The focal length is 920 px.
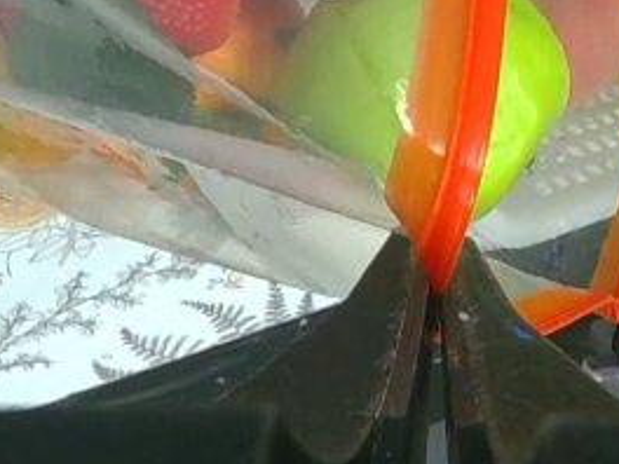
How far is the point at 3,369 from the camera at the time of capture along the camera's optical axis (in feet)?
1.394

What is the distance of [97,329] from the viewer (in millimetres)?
437

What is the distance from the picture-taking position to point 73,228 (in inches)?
15.89

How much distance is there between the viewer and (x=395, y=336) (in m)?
0.098

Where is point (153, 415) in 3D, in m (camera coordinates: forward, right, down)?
(0.036, -0.006, 0.007)

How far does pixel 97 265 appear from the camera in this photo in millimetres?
420

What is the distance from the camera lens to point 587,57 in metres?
0.390

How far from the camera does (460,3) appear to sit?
0.112 m

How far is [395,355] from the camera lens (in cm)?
9.3

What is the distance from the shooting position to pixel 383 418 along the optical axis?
0.076 m
